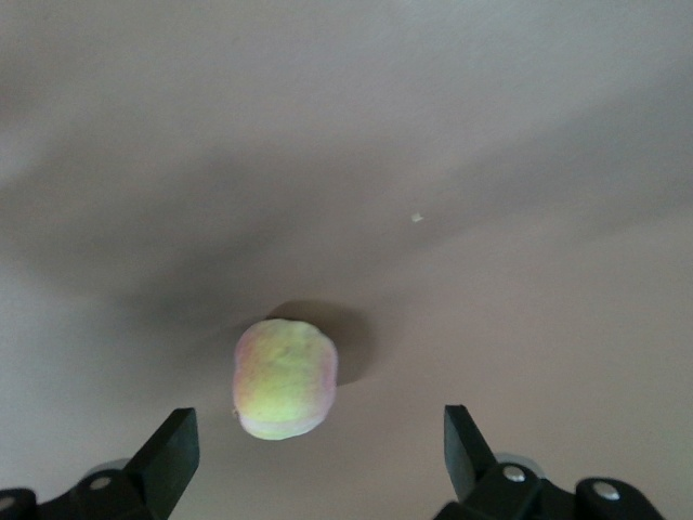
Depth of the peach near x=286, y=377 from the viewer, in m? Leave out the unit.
0.268
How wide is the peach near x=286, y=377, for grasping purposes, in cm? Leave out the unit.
7.0
